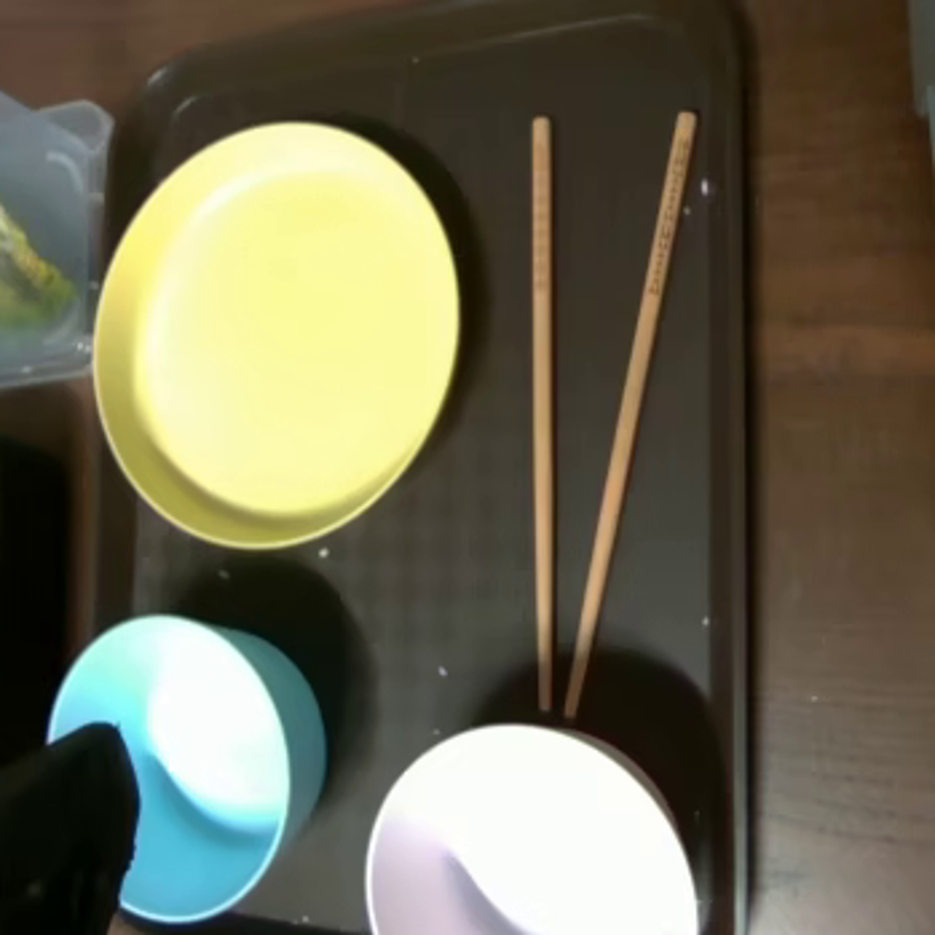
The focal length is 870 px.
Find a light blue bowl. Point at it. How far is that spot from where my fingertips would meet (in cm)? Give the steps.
Where the fingertips would meet: pixel (544, 797), depth ≈ 9.5 cm
Light blue bowl: pixel (199, 861), depth ≈ 36.5 cm
Ahead = object depth − fingertip depth = 36.5 − 9.5 = 27.0 cm
Right of the fingertips ≈ -14.6 cm
Down from the fingertips ≈ 12.7 cm
Total distance = √(ahead² + right² + down²) = √(27.0² + (-14.6)² + 12.7²) = 33.2 cm
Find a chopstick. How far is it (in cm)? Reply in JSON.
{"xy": [689, 119], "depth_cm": 33.7}
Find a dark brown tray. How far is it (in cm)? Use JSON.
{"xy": [397, 606], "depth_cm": 36.6}
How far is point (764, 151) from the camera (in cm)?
33.3
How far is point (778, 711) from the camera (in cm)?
31.9
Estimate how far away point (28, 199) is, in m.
0.398
